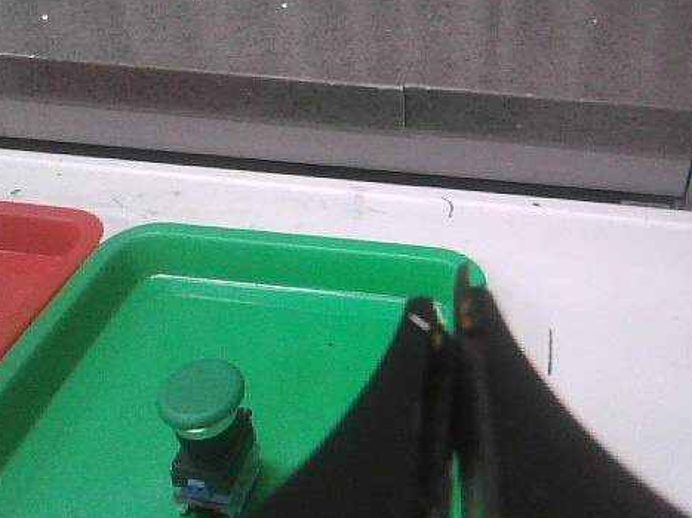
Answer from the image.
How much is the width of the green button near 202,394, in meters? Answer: 0.036 m
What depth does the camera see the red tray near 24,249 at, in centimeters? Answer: 52.1 cm
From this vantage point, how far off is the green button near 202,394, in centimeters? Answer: 32.4 cm
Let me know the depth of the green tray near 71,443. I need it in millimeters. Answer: 388 mm
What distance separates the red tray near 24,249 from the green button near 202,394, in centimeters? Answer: 27.5 cm
